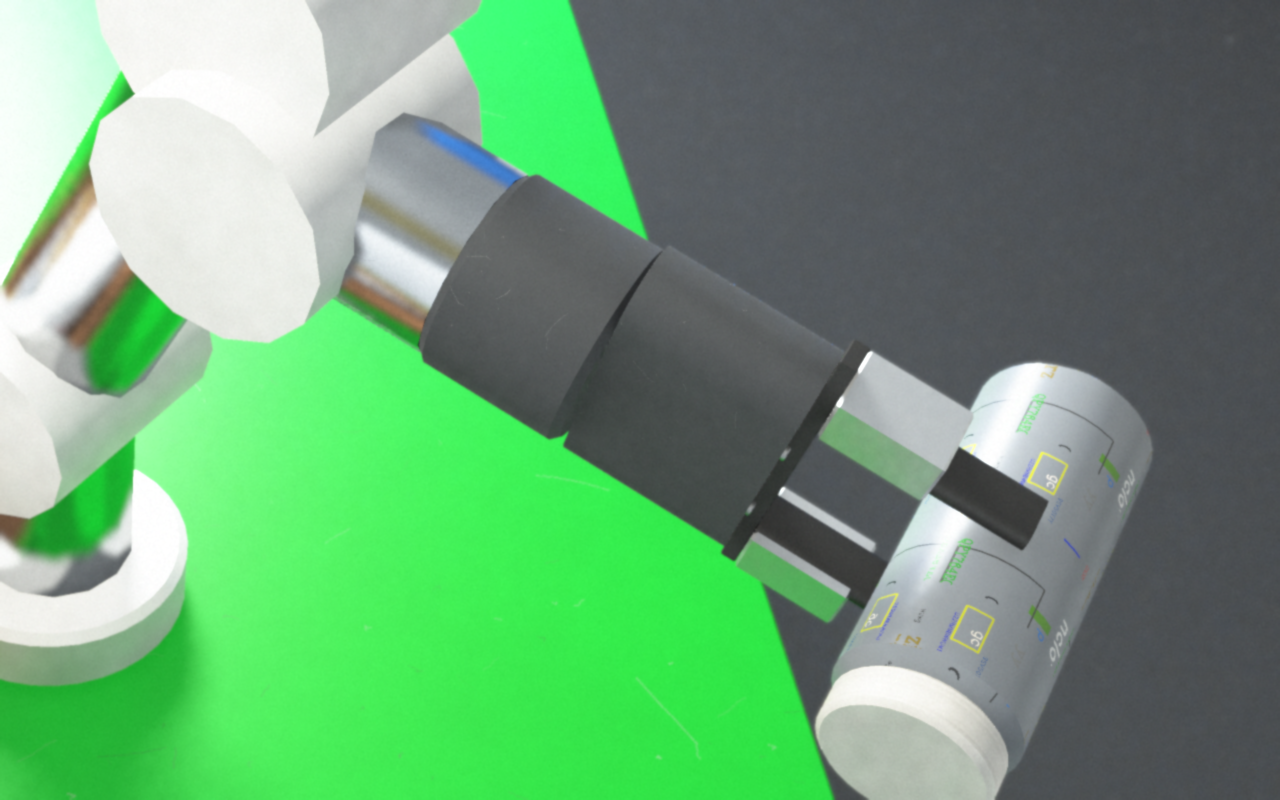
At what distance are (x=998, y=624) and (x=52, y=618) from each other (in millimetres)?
445

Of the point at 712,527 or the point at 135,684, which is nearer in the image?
the point at 712,527

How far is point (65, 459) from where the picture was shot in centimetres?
77.0

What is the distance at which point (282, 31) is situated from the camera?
58.5 cm

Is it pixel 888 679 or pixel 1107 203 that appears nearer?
pixel 888 679

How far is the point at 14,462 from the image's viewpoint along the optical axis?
78.1 centimetres

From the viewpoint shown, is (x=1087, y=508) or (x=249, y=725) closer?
(x=1087, y=508)

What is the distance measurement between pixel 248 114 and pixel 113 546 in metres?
0.328

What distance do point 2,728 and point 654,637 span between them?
0.298m

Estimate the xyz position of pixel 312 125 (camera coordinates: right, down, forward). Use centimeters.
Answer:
(-9.8, -8.2, 60.0)

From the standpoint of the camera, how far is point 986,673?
1.900ft

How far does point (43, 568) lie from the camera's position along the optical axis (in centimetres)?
85.1

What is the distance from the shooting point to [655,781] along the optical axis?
0.899 m

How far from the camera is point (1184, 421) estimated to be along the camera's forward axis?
2234mm

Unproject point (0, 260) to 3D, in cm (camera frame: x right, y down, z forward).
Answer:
(-33.7, -7.3, 105.7)

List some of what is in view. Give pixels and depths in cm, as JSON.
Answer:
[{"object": "jar", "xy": [984, 600], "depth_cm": 59.3}]

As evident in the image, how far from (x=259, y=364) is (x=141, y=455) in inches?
3.49

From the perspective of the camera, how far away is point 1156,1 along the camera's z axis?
9.514 feet
